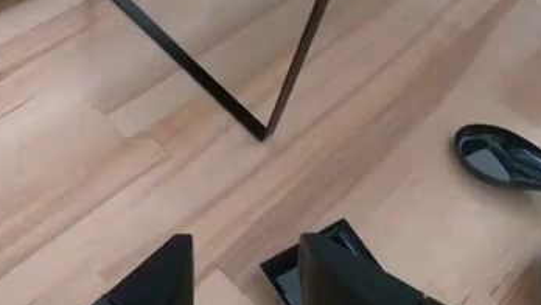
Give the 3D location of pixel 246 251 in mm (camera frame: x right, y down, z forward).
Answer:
(-15, 57, 288)

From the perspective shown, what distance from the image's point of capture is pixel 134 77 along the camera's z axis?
33.6cm

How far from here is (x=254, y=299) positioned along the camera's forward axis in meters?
0.274

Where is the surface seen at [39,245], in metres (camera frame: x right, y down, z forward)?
(-0.124, 0.050, 0.256)

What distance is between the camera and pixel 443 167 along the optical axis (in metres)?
0.366

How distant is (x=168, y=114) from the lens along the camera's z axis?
327mm

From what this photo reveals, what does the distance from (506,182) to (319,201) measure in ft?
0.434

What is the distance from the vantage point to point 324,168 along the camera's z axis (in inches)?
13.26

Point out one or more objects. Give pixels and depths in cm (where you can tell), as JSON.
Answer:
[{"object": "teardrop plate", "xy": [520, 161], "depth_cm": 36.7}, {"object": "square plate", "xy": [289, 287]}]

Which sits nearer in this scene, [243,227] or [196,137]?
[243,227]

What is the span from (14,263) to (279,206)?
155 mm

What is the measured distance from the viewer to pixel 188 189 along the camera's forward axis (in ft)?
0.985

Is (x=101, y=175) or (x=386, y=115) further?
(x=386, y=115)

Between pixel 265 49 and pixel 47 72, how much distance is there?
0.158 metres

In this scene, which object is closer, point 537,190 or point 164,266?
point 164,266

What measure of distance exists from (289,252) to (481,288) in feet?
0.408

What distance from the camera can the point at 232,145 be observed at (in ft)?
1.073

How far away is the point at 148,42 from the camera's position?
0.357 meters
